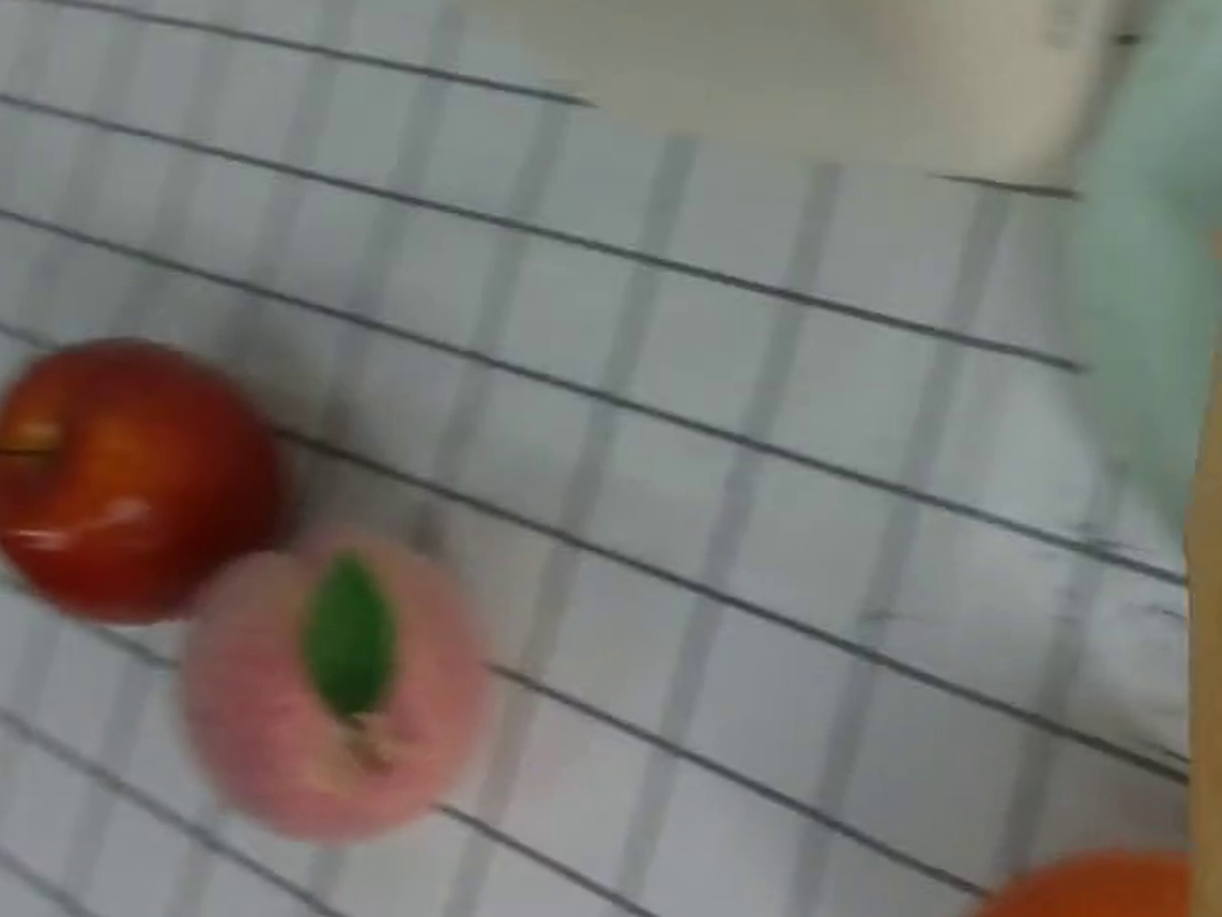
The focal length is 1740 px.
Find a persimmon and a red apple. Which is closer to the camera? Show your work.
Persimmon: pixel (1111, 898), depth ≈ 32.8 cm
Red apple: pixel (129, 486), depth ≈ 47.9 cm
Depths: 32.8 < 47.9
Closer to the camera: persimmon
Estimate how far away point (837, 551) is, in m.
0.430
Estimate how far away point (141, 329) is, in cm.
57.6
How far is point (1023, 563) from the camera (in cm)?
40.2
